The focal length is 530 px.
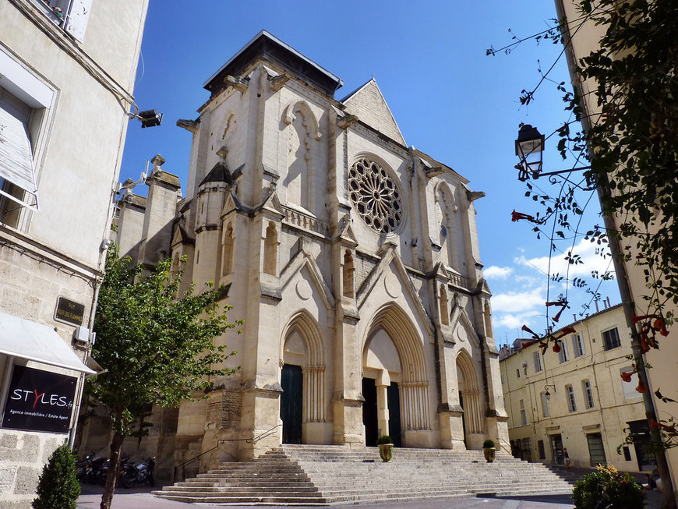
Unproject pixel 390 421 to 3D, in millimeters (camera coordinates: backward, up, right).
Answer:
(-20812, -6595, 2019)

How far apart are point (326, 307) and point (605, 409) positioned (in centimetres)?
1570

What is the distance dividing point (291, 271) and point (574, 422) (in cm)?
1881

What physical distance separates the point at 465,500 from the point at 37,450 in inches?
391

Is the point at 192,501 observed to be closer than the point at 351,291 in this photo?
Yes

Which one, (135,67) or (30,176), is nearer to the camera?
(30,176)

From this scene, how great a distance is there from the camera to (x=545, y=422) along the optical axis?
30125 millimetres

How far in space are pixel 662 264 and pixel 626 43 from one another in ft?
4.38

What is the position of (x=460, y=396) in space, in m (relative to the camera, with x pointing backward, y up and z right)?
(-24.02, -6.47, 5.57)

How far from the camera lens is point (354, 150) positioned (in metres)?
23.3

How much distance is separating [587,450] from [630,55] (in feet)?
91.8

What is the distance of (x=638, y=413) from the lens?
23391 mm

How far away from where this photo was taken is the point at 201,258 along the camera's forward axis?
1794 centimetres

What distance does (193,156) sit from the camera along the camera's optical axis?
885 inches

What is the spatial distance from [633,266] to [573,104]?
12.9 feet

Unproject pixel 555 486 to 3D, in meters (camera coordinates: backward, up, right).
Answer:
(-17.48, -7.69, 7.18)

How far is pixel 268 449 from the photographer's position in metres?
15.1

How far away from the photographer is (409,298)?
72.5ft

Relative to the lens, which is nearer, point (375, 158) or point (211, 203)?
point (211, 203)

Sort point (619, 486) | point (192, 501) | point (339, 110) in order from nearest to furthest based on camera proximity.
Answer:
point (619, 486), point (192, 501), point (339, 110)

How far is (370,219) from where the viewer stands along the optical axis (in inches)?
898

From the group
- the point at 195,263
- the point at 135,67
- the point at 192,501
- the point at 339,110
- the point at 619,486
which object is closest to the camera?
the point at 619,486

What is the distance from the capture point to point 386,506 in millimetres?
11414
